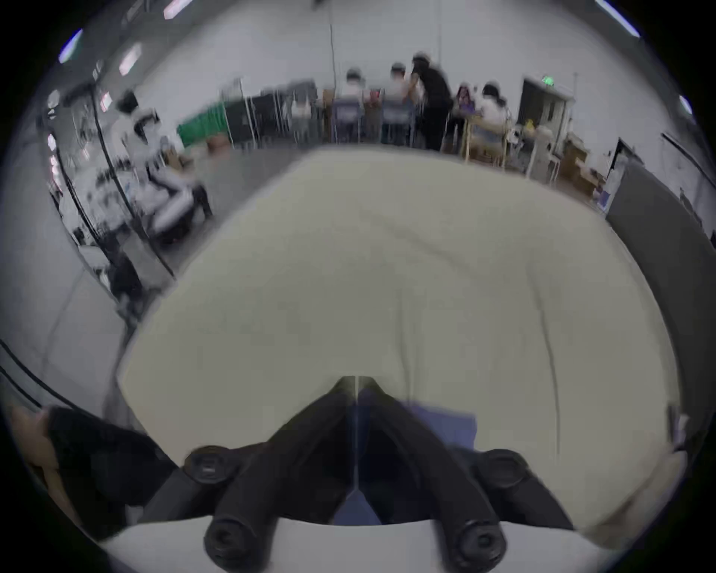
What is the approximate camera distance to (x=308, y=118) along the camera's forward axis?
8.153 ft

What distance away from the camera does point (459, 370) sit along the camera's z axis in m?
0.295

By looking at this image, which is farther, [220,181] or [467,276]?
[220,181]

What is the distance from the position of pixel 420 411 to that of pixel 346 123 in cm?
357.9

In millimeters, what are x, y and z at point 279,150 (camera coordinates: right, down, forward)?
(-1443, -2508, 3201)

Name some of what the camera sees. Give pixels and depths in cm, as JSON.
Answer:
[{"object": "shirt", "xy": [445, 422], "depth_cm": 24.7}]

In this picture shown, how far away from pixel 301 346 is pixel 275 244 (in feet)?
0.994

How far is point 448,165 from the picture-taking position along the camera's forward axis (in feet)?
2.945

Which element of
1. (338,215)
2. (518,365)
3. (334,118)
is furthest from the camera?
(334,118)

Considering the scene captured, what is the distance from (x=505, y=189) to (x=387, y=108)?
2.283 metres

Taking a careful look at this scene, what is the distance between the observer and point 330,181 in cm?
75.1

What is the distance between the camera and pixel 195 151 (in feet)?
13.428

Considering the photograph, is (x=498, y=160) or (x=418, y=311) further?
(x=498, y=160)

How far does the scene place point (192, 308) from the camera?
399mm

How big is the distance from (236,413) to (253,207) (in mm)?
664

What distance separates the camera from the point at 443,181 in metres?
0.743

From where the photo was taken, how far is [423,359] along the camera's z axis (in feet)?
1.028

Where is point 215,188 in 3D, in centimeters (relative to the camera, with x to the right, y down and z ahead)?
(-203.7, -141.9, 236.7)
